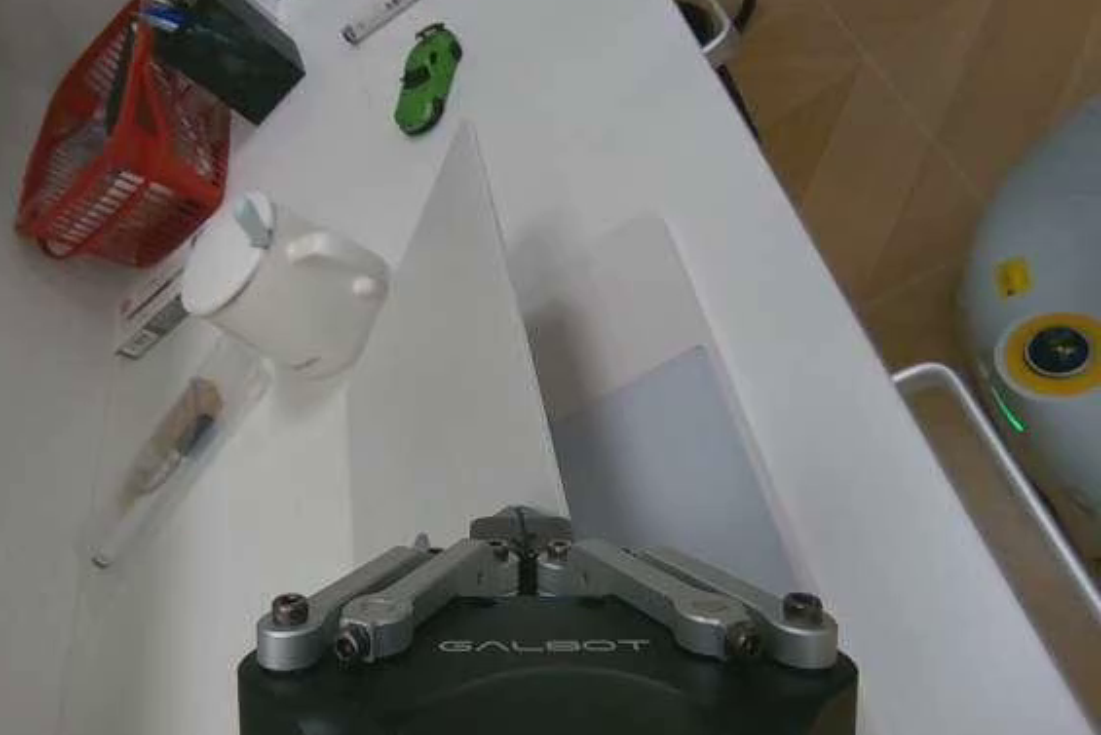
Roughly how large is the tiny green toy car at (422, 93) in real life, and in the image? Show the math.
Actual span ≈ 8.1 cm
Edges: (410, 132), (443, 26)
Apparent span = √((443 − 410)² + (132 − 26)²) = 111 px
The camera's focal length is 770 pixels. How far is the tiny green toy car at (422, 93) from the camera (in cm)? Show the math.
Distance from the camera = focal length × actual span ÷ apparent span = 770 × 8.1 ÷ 111 = 56.2 cm
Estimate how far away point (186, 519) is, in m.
0.535
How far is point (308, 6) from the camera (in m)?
0.776
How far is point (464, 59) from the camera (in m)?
0.549
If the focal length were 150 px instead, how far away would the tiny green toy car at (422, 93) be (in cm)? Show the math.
Distance from the camera = focal length × actual span ÷ apparent span = 150 × 8.1 ÷ 111 = 10.9 cm
